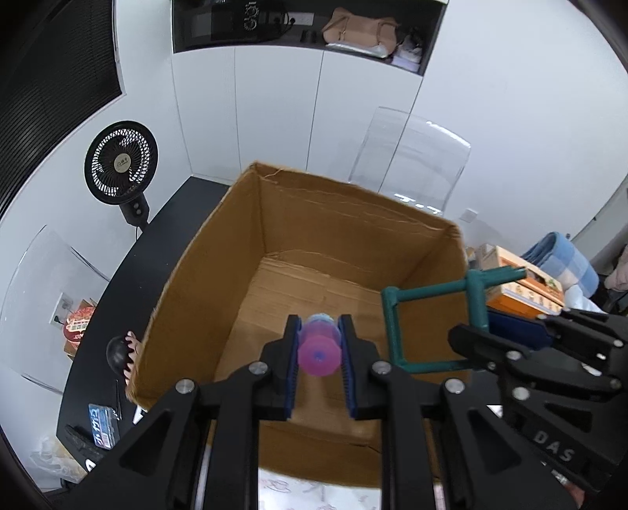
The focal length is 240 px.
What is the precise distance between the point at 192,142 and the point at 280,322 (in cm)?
143.5

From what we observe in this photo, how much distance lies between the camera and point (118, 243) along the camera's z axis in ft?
3.37

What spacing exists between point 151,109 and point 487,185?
187.2 cm

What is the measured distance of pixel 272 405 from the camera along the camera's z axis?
2.61 inches

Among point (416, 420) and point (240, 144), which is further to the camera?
point (240, 144)

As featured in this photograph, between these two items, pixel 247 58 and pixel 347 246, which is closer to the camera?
pixel 347 246

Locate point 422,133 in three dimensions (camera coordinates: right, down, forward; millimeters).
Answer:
(473, -576, 919)

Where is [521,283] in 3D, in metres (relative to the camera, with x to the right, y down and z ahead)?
(0.496, 0.058, 0.432)

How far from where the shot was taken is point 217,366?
330 mm

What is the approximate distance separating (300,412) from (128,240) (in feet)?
4.59

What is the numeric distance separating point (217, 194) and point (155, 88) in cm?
102.5

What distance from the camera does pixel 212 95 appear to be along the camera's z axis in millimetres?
978

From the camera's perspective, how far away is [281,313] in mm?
395

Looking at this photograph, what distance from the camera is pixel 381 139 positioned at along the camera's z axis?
1.01 m

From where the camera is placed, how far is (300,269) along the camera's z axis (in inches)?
17.40

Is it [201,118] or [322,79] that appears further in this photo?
[201,118]

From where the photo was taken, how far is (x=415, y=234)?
0.31 meters

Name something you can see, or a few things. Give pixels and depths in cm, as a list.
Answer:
- small black fan (121, 163): 43.2 cm
- small bottle (319, 347): 9.1 cm
- open cardboard box (220, 251): 26.5 cm
